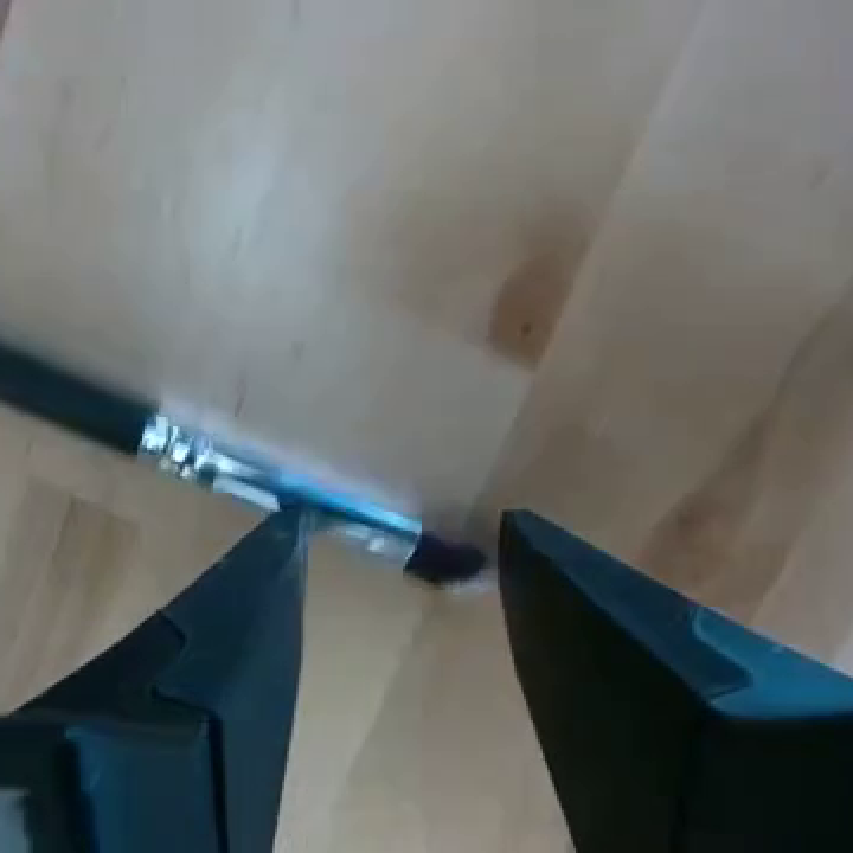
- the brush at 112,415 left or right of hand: Left
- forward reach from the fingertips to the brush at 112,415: 1 centimetre
